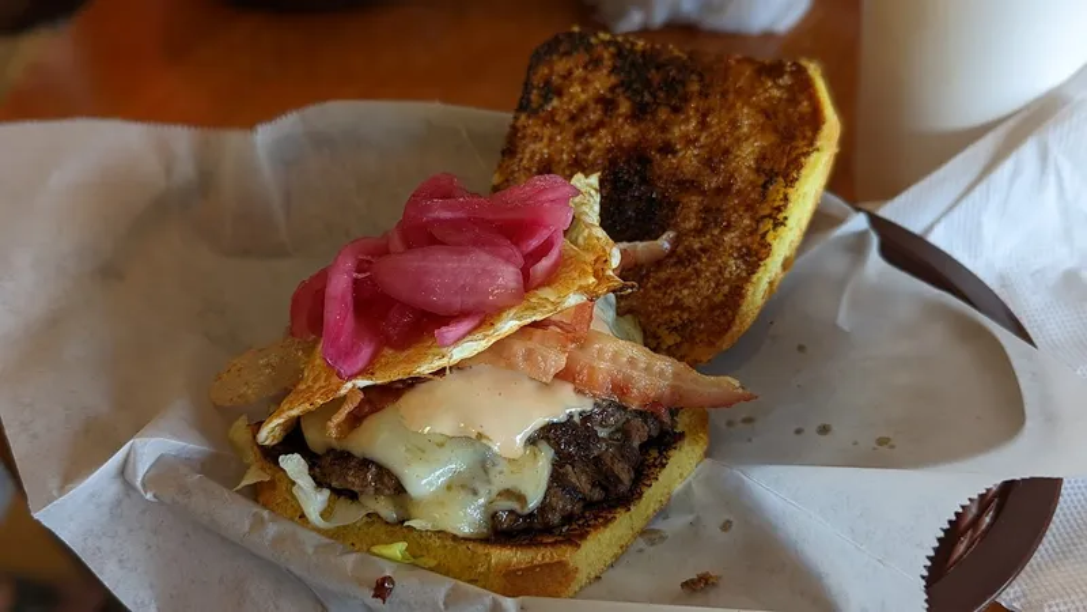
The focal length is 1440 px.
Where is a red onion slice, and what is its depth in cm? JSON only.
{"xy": [450, 280], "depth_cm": 35.3}
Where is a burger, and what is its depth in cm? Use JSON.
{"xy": [544, 320], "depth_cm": 36.8}
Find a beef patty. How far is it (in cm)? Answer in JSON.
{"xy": [572, 469], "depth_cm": 36.7}
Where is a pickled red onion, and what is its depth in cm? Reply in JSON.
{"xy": [435, 269], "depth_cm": 35.5}
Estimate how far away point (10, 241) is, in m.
0.434
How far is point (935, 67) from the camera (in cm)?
47.0
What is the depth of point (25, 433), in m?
0.385
